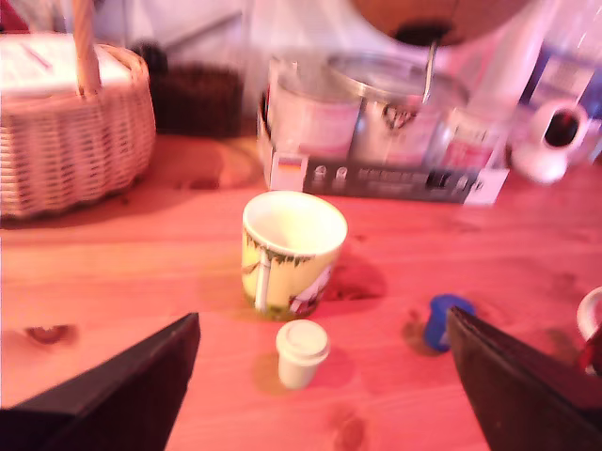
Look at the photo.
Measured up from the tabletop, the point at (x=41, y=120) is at 10.5 centimeters.
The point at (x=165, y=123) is 1.6 centimeters above the tabletop.
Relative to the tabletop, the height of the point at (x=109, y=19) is 11.4 centimeters.
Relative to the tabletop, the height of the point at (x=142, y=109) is 8.6 centimeters.
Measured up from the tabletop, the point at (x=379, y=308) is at 0.0 centimeters.
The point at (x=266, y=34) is 12.3 centimeters above the tabletop.
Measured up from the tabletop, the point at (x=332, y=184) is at 1.8 centimeters.
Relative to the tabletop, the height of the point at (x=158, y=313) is 0.0 centimeters.
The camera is 26.8 centimeters above the tabletop.
